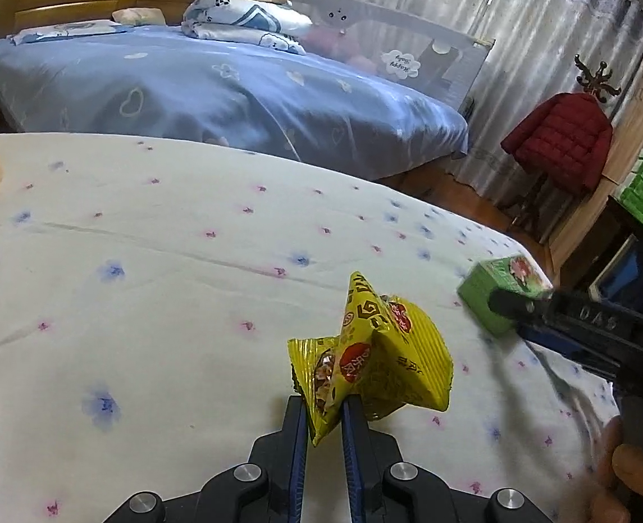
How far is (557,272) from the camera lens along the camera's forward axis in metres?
1.554

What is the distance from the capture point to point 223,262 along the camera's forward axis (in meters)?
0.197

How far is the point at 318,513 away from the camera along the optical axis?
0.104 metres

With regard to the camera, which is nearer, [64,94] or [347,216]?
[347,216]

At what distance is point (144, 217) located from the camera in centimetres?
20.8

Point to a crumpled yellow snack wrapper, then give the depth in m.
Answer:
(373, 360), 0.110 m

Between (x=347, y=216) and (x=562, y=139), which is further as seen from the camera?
(x=562, y=139)

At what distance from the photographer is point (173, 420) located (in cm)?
11.7

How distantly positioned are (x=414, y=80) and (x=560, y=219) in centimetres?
134.6

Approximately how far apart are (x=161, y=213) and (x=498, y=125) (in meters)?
2.535

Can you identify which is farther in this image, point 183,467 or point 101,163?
point 101,163

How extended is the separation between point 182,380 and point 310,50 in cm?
230.4

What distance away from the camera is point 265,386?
5.64 inches

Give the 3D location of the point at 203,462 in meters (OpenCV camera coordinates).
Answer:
(-0.044, 0.072, 0.108)

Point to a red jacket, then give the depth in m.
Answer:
(564, 140), 1.674 m

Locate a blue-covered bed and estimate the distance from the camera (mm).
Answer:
(218, 90), 409 mm

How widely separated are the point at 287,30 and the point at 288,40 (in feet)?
0.189

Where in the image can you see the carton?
(505, 283)

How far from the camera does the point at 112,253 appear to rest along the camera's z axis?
0.573 ft

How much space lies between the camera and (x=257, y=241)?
0.224m

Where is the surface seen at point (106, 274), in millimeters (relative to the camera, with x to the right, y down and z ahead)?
(-114, 3, 162)

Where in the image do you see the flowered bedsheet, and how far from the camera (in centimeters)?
(123, 314), 14.7 centimeters
